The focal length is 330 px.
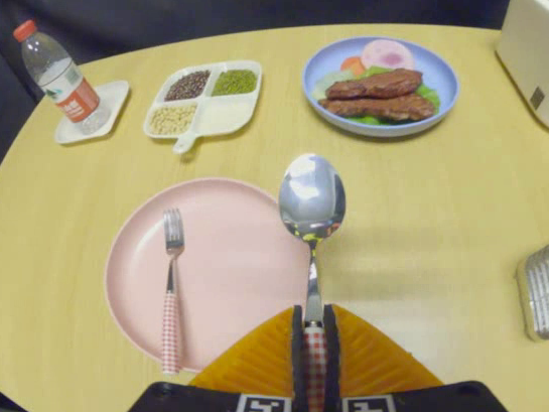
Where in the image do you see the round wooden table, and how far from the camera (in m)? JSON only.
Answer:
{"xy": [449, 203], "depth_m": 0.290}

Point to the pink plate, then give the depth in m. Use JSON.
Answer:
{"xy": [238, 274], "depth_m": 0.293}

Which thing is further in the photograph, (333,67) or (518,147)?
(333,67)

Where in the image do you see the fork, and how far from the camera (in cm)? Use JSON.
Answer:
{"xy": [171, 294], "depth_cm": 28.3}

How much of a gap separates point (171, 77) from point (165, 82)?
0.016 meters

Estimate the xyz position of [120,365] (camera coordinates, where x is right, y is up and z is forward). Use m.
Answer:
(-0.165, -0.193, 0.268)

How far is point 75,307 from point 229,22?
662mm

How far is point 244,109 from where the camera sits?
0.395 meters

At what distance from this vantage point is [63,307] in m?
0.311

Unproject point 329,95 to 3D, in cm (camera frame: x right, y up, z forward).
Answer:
(6.2, 14.7, 35.3)

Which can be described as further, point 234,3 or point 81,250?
point 234,3

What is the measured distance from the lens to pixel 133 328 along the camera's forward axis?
0.848 feet

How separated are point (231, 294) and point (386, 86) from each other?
303mm

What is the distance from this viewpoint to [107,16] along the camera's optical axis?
0.558 m

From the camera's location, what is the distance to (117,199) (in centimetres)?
37.4

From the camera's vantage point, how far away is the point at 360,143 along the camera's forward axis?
1.146ft

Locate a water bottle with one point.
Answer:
(62, 79)

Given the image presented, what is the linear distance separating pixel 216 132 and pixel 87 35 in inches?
23.61

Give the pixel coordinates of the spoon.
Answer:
(312, 201)

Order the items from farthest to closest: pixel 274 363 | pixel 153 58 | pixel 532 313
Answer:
1. pixel 153 58
2. pixel 532 313
3. pixel 274 363

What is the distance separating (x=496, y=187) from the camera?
28.5 centimetres

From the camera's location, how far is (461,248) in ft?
0.870
